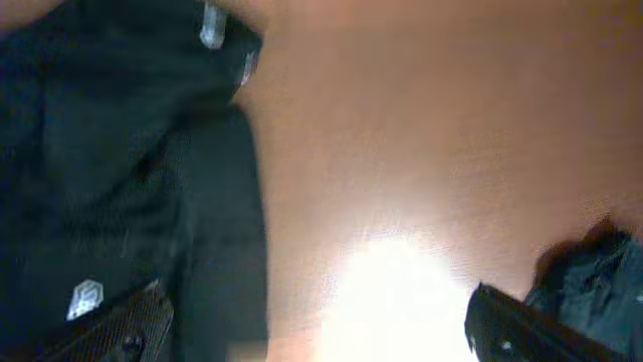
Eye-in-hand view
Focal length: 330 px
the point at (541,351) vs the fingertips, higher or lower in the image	Lower
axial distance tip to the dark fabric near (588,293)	18 cm
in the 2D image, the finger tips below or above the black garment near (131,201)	Below
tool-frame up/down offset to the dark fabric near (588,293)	Down 17 cm
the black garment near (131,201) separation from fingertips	23 cm
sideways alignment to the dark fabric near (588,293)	Right 27 cm
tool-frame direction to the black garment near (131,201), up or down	Down
